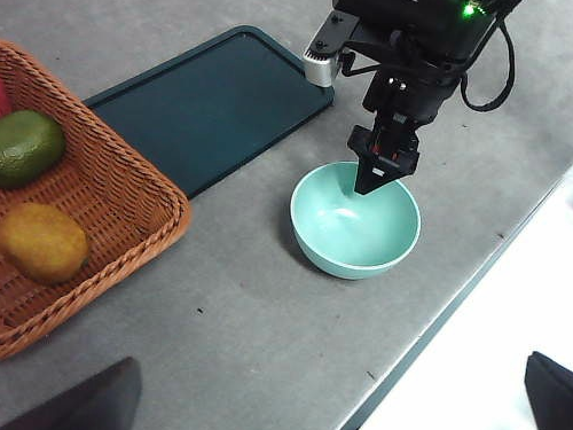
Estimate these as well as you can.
Q: Looking at the image, are the gripper's fingertips to the left or to the right of the bowl at column 355, row 226?
A: Left.
Q: Based on the image, should the gripper go left or right to retreat from the green fruit at column 16, row 147?
A: Right.
Q: So in this shot, is the wicker basket at column 133, row 209 right or left of the bowl at column 355, row 226?
A: Left.
Q: To avoid the golden fruit, does the gripper go right or left?
A: Right.
Q: Looking from the green fruit at column 16, row 147 in the image, is the golden fruit up or down?
A: Down.
